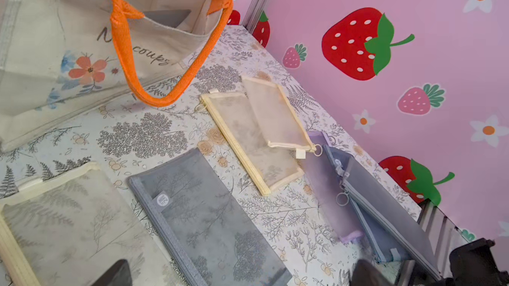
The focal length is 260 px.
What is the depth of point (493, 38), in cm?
50.3
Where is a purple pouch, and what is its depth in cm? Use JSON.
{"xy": [323, 179], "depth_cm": 49.5}
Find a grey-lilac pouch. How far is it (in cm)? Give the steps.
Location: (237, 274)
Edges: (181, 269), (254, 224)
Size in pixels = sqrt((254 - 181)**2 + (269 - 224)**2) = 86 px
Real size ~ 11.8 cm
Distance = focal length * real size / size in pixels = 260 * 11.8 / 86 = 35.7 cm
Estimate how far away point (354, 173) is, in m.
0.512
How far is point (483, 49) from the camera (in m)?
0.516
